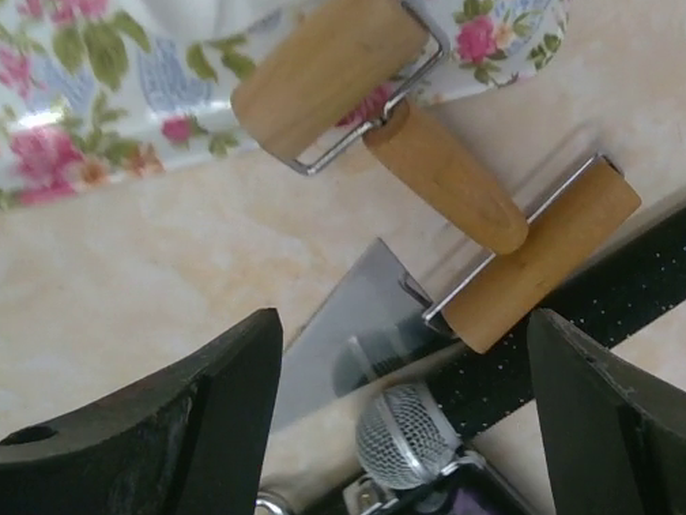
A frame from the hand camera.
- Tell which is farther away: the microphone near (633,277) or the roller near (327,59).
= microphone
- Compare the depth of the spot at (343,288) and the spot at (536,369). Which is farther?
= spot at (343,288)
- What's the camera's distance to the spot at (97,105), in centimeters? Leave out the unit.
= 21.2
- Which of the spot at (675,312) and the spot at (23,470) is at the greater distance from the camera?
= spot at (675,312)
- Find which of the spot at (3,101) and the spot at (585,72) lies farther from the camera.
= spot at (585,72)
